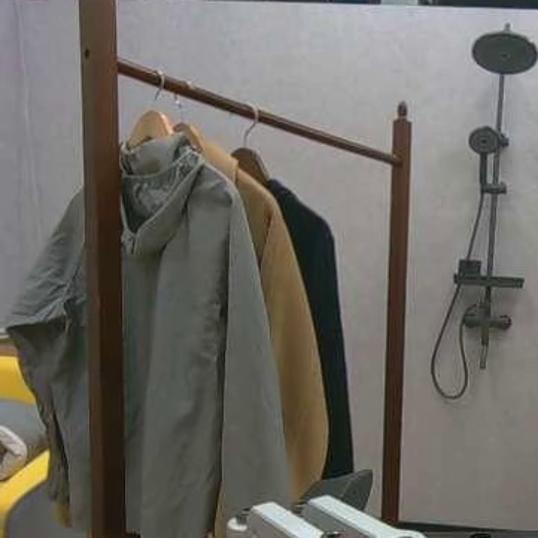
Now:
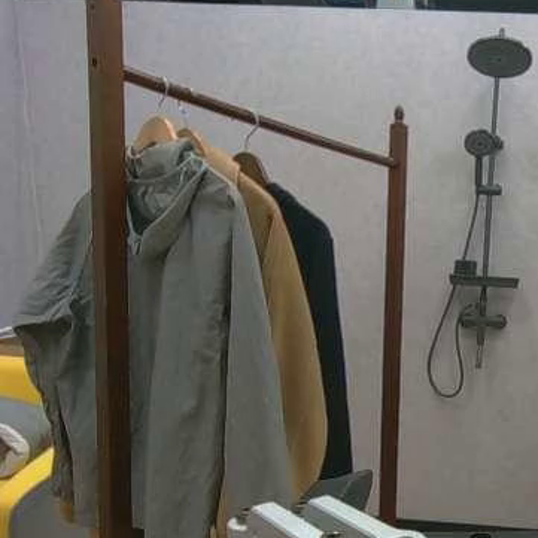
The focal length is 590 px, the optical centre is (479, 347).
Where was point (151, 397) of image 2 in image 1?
[146, 400]
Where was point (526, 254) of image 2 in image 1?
[532, 253]
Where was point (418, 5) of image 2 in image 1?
[422, 2]
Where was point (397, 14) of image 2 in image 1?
[401, 10]
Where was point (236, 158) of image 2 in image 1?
[234, 154]
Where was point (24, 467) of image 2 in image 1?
[21, 469]
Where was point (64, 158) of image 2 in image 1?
[65, 156]
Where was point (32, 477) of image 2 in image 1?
[28, 480]
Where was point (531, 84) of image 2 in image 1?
[537, 80]
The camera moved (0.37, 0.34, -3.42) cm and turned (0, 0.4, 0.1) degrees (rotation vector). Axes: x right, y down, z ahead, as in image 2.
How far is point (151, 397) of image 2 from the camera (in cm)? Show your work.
Match in image 1: (146, 400)
Lens distortion: small
Without the rotation = (146, 400) rotated by (0, -0.4, -0.1) degrees = (141, 401)
Disparity in x = 141 - 151 = -10 px
Pixels from centre = 141 - 479 = -338 px
Depth = (focal length * move right - pixels from centre * move ahead) / disparity = (590 * 0.37 - (-338) * (-3.42)) / (-10) = (218.3 - 1155.96) / (-10) = -937.66 / (-10) = 93.8 cm
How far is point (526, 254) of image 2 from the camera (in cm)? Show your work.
Match in image 1: (532, 253)
Lens distortion: small
Without the rotation = (532, 253) rotated by (0, -0.4, -0.1) degrees = (528, 253)
Disparity in x = 528 - 526 = 2 px, too small to triangulate
Depth ~ 244.6 cm
